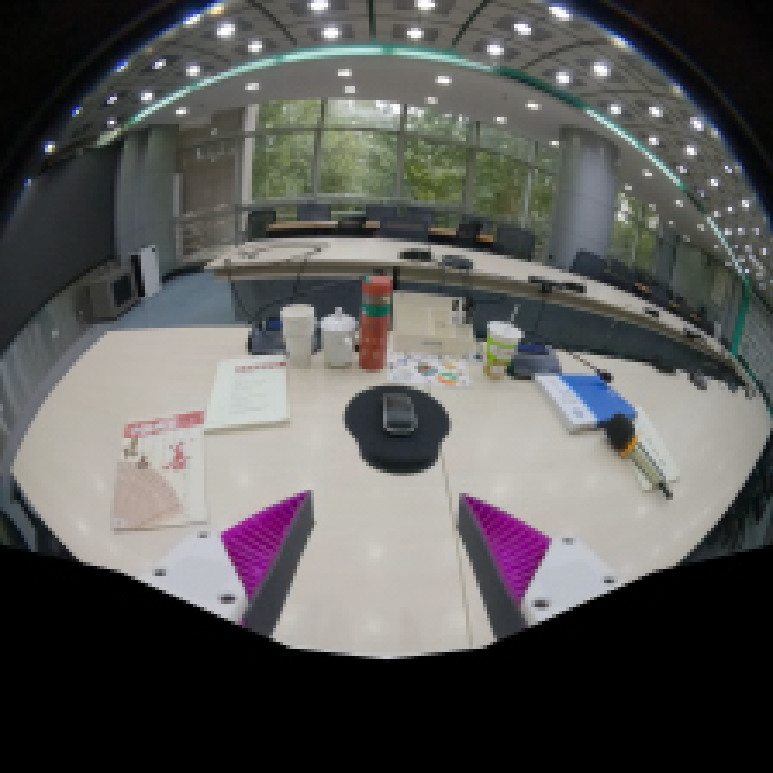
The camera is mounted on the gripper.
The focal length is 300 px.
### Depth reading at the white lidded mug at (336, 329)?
66.3 cm

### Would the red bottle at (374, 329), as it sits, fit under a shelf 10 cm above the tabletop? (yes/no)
no

